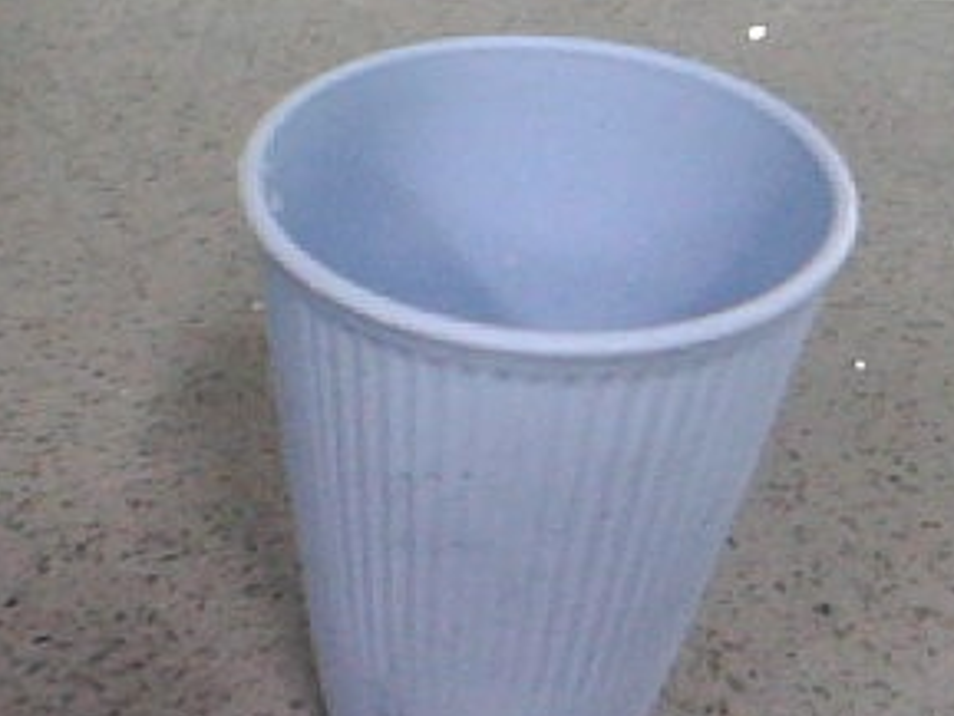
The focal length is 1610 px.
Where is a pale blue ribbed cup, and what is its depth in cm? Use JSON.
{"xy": [556, 255], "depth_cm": 26.2}
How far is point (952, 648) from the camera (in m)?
0.293
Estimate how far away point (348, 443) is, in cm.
21.1
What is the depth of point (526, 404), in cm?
19.3
